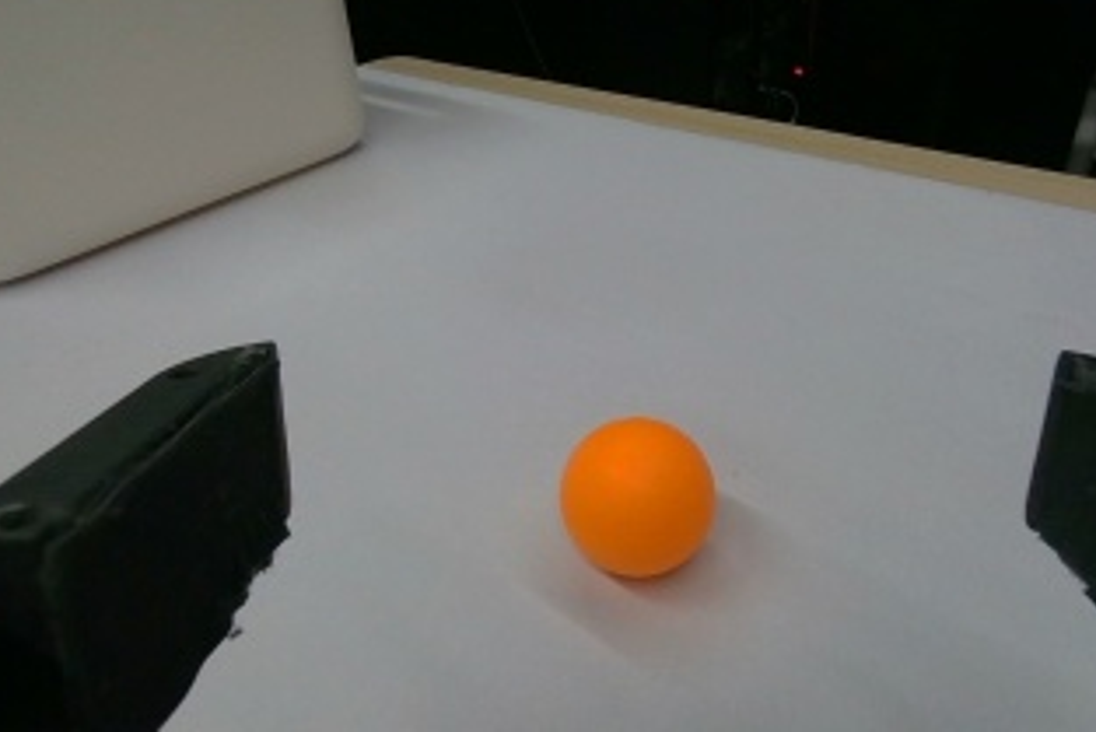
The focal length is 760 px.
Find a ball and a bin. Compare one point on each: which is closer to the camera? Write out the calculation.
Ball: at (639, 499), depth ≈ 18.4 cm
Bin: at (82, 64), depth ≈ 34.6 cm
Compare the depths: 18.4 < 34.6
Answer: ball
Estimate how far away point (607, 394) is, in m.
0.268
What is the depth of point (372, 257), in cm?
36.6
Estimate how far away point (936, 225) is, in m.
0.361
